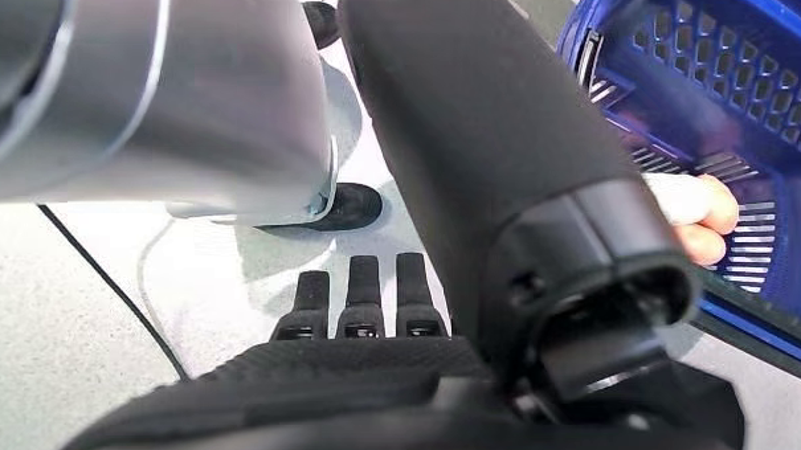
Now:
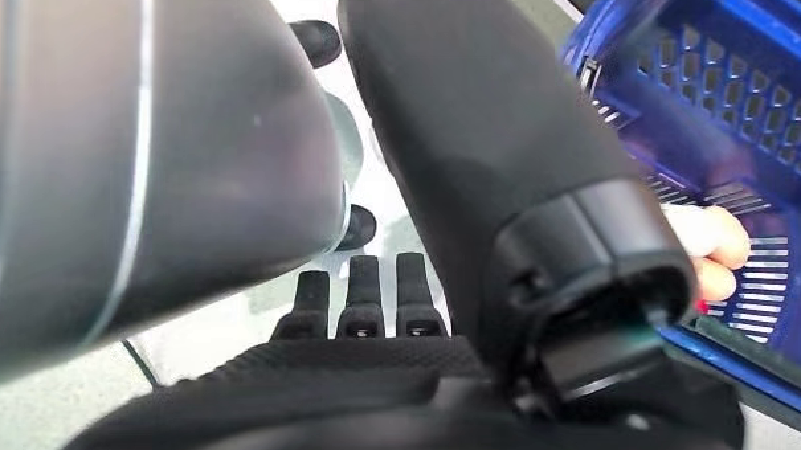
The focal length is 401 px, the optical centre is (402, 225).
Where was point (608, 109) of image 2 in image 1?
[605, 82]
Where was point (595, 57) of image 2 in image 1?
[596, 30]
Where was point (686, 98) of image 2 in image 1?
[679, 70]
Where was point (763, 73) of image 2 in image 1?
[752, 43]
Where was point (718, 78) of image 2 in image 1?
[709, 50]
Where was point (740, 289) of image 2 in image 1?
[730, 252]
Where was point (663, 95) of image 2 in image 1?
[658, 68]
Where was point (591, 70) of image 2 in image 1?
[593, 42]
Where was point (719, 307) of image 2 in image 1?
[710, 270]
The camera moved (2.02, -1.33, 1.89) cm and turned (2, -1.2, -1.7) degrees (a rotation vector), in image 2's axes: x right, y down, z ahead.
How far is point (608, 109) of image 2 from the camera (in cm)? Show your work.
Same point in image 1: (605, 82)
Lens distortion: small
Without the rotation = (605, 82) rotated by (-2, 1.2, 1.7) degrees = (617, 102)
Shift in x = 617 - 608 = 9 px, too small to triangulate
Depth by eye ≈ 48.2 cm
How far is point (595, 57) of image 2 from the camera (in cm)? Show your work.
Same point in image 1: (596, 30)
Lens distortion: small
Without the rotation = (596, 30) rotated by (-2, 1.2, 1.7) degrees = (609, 51)
Shift in x = 609 - 595 = 14 px
Pixels from centre = 609 - 402 = 207 px
Depth = (focal length · move right - pixels from centre · move ahead) / shift = (401 · 2.02 - 207 · 1.89) / 14 = (810.02 - 391.23) / 14 = 418.79 / 14 = 29.9 cm
